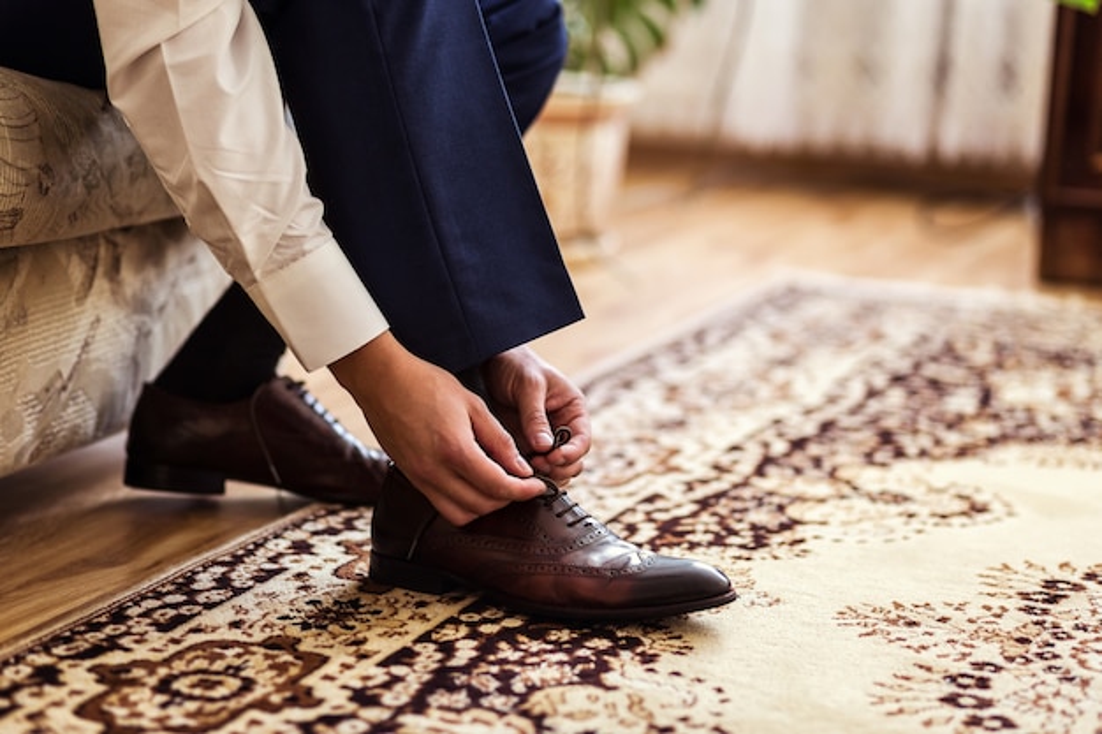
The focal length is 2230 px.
The length of the plant pot is about 1 ft.
Lengthwise, the brown leather brogue shoe seen at (536, 558) comes in at around 1 ft.
The plant pot is at a depth of 11 ft.
The segment joining the plant pot seen at (583, 159) and the brown leather brogue shoe seen at (536, 558) has a length of 6 ft.
